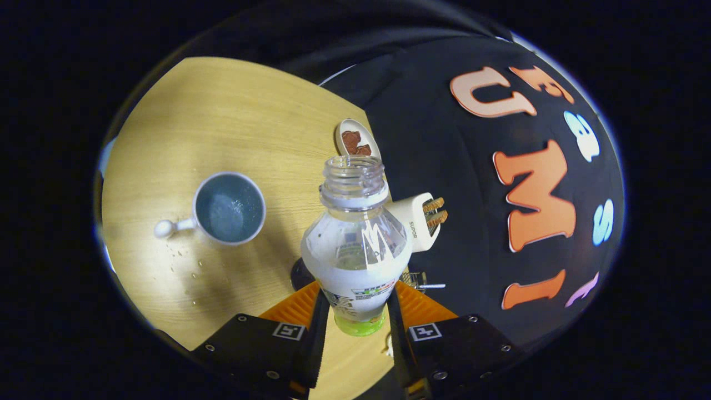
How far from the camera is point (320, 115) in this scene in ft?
1.555

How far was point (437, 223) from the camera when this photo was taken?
1.264ft

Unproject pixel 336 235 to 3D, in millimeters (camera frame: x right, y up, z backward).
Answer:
(-12, -15, -85)

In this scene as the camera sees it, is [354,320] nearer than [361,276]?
No

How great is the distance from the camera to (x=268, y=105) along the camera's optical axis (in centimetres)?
31.9

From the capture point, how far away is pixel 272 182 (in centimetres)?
29.9

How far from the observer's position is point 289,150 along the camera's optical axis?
1.148 ft

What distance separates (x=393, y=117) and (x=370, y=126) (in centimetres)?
11.6

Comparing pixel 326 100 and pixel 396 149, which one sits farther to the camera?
pixel 396 149

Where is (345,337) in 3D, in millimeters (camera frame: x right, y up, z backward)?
(-33, -328, -300)

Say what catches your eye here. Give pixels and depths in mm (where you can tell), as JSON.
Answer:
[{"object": "round wooden table", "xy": [233, 116], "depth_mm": 243}, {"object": "clear plastic bottle", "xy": [357, 244]}, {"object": "white cup", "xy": [228, 209], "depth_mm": 198}, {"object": "small white dish", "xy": [355, 142], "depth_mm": 529}, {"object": "white power plug", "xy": [418, 219], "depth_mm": 334}, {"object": "dark round coaster", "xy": [301, 275], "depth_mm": 281}]

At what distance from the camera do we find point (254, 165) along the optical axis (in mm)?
273

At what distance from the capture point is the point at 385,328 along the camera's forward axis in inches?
16.25

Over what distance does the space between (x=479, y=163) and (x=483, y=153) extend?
42 millimetres

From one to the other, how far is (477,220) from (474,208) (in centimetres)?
4.5

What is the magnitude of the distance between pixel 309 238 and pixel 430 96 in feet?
2.496

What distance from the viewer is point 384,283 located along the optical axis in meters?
0.084
